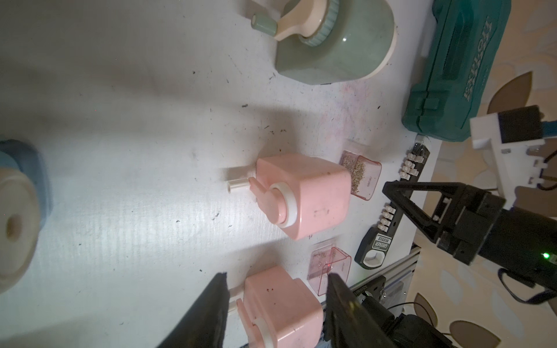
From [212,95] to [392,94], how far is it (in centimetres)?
28.4

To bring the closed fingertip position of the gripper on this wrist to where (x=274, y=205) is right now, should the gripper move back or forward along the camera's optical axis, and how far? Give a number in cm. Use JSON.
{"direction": "forward", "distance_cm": 5.8}

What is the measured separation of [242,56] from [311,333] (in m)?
0.26

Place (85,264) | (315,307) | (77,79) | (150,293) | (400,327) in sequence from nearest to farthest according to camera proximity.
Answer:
(77,79) → (85,264) → (150,293) → (315,307) → (400,327)

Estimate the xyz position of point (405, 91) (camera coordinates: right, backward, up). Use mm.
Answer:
(216, -329, 130)

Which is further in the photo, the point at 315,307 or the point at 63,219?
the point at 315,307

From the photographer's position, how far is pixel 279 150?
218mm

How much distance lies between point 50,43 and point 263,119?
0.15 metres

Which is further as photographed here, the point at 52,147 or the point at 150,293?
the point at 150,293

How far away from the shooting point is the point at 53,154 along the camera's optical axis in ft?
0.40

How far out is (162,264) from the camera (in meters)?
0.18

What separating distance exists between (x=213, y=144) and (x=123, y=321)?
167 millimetres

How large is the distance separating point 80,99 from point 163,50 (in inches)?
2.37

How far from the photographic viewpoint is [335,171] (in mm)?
166

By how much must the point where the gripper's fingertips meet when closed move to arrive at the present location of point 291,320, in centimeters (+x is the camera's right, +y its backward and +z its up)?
(1.3, -9.1, -8.2)

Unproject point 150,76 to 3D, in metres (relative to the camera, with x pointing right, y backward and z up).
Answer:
(-0.092, -0.140, 0.066)

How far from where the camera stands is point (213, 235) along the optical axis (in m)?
0.20

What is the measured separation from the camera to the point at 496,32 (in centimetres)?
34.6

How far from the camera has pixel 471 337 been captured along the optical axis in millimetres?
501

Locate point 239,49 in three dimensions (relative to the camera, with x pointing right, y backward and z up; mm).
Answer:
(-33, -169, 101)

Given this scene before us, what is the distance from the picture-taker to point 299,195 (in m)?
0.15

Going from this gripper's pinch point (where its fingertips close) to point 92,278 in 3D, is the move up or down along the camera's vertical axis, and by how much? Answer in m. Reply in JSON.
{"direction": "down", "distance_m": 0.026}

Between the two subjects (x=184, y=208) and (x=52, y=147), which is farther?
(x=184, y=208)

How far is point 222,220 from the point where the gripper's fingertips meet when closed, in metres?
0.12

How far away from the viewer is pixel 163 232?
0.562ft

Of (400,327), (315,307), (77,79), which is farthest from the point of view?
(400,327)

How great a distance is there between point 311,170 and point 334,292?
0.314 feet
